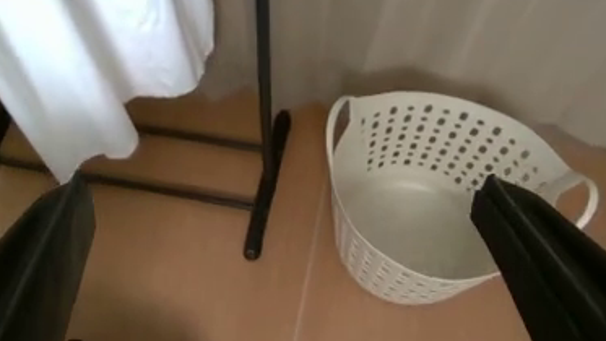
how far away is point x=177, y=281 from the camera in this shot
In centimeters, please. Roughly is fine. Say it as you would aloud.
one hundred sixteen centimetres
I want to know how far point x=119, y=294 is from the camera. In centimeters, please. Roughly is fine. Say it as you would aloud.
one hundred thirteen centimetres
Depth reading at point x=527, y=65 in centimeters? Roughly is fine. Say it as you would aloud.
one hundred sixteen centimetres
Please tell me the depth of point x=17, y=184 as seen from the camera. In centimeters, please. Roughly is fine. Say it as you would aloud.
one hundred twenty-three centimetres
Between point x=290, y=229 and point x=18, y=158, how far is it in centimeters? Roughly is fine. Say it as you would aloud.
seventy-one centimetres
Could you estimate how far point x=18, y=158 is from the camera in centimeters? Roughly is fine. Say it as you would aloud.
one hundred twenty-six centimetres
